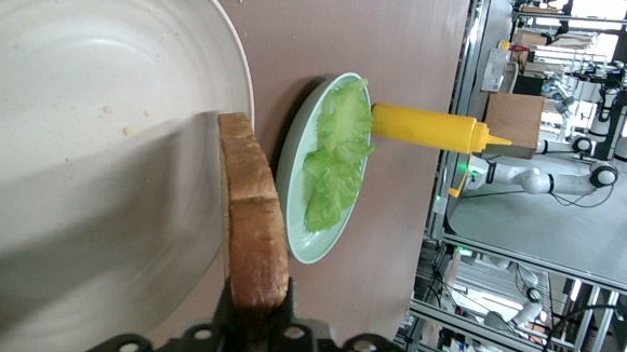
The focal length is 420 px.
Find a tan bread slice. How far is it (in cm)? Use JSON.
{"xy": [257, 257], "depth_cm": 12.2}
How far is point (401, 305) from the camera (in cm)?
127.4
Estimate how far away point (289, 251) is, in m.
0.432
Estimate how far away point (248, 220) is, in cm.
13.1
